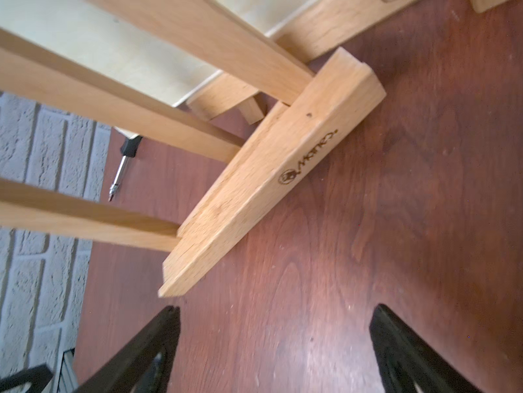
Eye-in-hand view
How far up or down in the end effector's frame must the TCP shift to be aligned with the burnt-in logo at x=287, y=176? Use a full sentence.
The up/down move of the end effector in its own frame that lines it up with the burnt-in logo at x=287, y=176 is 4 cm up.
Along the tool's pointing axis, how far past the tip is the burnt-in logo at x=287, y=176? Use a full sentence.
The along-axis distance from the fingertips to the burnt-in logo at x=287, y=176 works out to 5 cm.
